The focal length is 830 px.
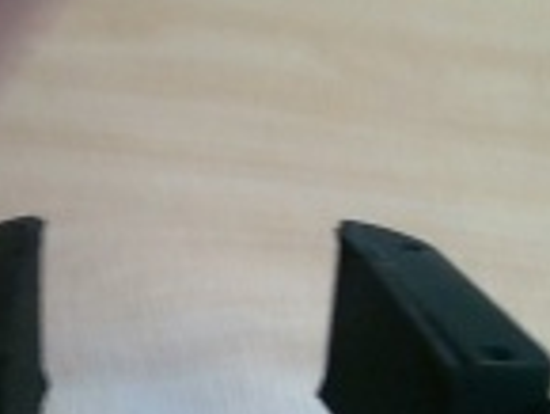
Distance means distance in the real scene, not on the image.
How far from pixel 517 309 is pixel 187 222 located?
0.069 meters

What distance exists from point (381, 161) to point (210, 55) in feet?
0.170

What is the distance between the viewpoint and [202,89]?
0.206 m

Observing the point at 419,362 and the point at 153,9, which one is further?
the point at 153,9

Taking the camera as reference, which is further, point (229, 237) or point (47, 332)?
point (229, 237)

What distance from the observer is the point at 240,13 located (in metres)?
0.228

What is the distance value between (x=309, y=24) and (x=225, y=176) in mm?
63

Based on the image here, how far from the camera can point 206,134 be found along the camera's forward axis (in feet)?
0.640

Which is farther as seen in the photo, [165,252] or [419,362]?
[165,252]

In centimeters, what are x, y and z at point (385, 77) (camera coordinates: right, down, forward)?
(2.7, -3.3, 22.0)

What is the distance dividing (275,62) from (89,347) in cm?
9.7

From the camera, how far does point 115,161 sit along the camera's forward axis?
0.185 m

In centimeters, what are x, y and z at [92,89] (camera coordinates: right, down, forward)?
(-4.5, -2.9, 19.9)

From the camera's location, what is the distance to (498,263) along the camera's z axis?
0.606ft

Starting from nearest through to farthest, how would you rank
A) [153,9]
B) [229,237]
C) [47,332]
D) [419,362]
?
[419,362], [47,332], [229,237], [153,9]

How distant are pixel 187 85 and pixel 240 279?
2.33 inches

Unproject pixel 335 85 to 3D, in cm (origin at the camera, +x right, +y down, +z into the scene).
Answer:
(1.4, -3.0, 21.4)

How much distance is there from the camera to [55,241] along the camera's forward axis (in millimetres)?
167

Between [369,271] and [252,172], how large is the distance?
3.87 inches

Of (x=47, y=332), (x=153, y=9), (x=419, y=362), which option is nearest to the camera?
(x=419, y=362)

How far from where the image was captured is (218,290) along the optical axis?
6.56 inches

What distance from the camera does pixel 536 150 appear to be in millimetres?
211

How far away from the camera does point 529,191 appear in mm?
201
